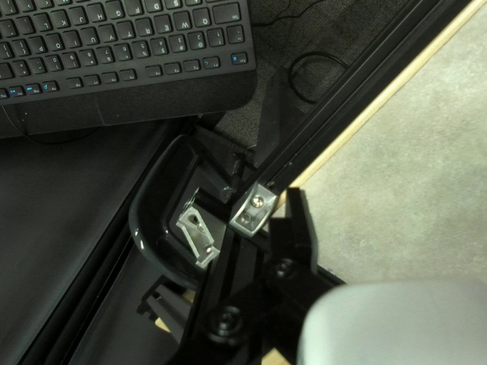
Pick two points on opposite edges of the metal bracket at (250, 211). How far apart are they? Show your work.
True span ≈ 3.5 cm
Endpoints: (238, 230), (267, 188)
Apparent span = sqrt((267 - 238)^2 + (230 - 188)^2) = 51 px
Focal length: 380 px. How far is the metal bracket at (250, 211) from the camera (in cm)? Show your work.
Depth = focal length * true span / apparent span = 380 * 3.5 / 51 = 26.1 cm
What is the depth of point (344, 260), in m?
0.290
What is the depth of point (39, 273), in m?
0.568
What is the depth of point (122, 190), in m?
0.778
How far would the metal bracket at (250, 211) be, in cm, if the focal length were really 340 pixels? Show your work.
Depth = focal length * true span / apparent span = 340 * 3.5 / 51 = 23.3 cm
